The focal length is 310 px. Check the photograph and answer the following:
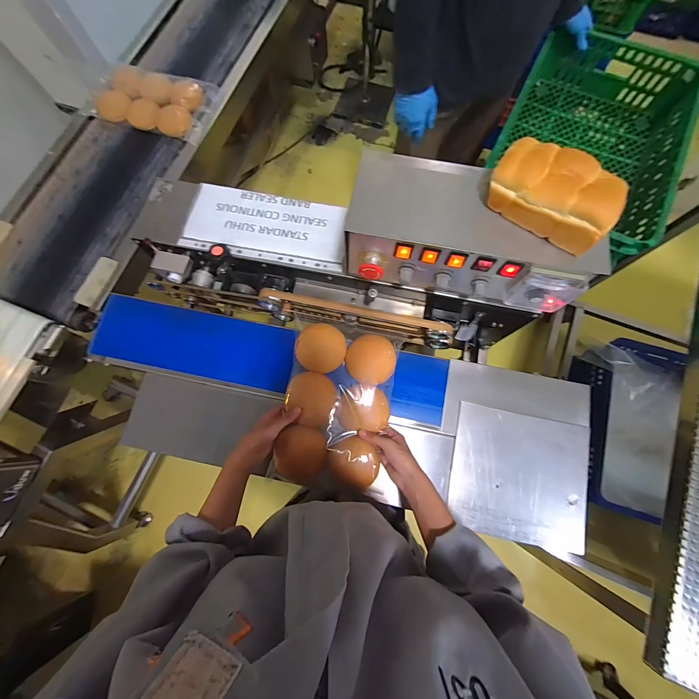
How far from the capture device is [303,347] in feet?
1.973

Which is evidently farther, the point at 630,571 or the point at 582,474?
the point at 630,571

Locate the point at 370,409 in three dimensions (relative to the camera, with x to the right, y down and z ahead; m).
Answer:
(0.039, 0.110, 0.564)

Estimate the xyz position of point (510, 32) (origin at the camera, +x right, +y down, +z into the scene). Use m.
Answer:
(0.346, -0.682, 0.660)

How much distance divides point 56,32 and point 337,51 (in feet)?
4.650

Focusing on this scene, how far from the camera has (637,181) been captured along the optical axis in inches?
32.99

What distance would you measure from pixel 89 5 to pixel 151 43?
6.34 inches

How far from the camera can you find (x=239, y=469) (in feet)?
1.576

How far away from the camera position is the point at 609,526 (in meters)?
0.974

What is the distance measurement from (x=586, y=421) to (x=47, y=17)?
1.742m

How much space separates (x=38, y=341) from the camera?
74.8 cm

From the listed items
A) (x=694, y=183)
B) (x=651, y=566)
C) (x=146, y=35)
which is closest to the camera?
(x=651, y=566)

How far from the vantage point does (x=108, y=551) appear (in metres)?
1.270

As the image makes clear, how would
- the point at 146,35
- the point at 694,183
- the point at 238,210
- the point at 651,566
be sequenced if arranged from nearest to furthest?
the point at 238,210
the point at 651,566
the point at 146,35
the point at 694,183

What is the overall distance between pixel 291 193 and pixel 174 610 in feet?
5.826

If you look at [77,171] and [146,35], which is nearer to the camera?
[77,171]

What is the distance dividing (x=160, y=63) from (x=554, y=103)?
1.270 m

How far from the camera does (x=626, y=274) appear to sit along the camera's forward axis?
3.928ft

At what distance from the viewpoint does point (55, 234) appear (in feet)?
2.819

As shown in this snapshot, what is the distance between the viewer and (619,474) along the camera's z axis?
113.8cm

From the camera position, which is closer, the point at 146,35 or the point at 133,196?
the point at 133,196

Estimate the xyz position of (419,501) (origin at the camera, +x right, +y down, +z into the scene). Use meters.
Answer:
(0.108, 0.236, 0.475)

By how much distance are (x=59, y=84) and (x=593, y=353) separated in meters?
2.355
